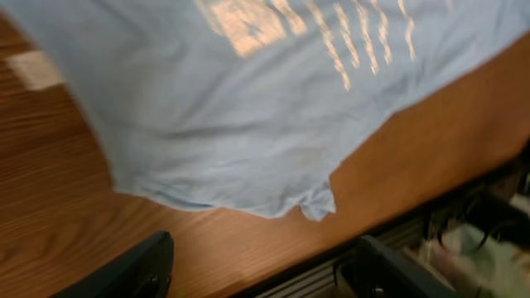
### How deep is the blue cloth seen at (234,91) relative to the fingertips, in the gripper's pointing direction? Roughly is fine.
19 cm

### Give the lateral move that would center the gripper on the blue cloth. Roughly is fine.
3 cm left

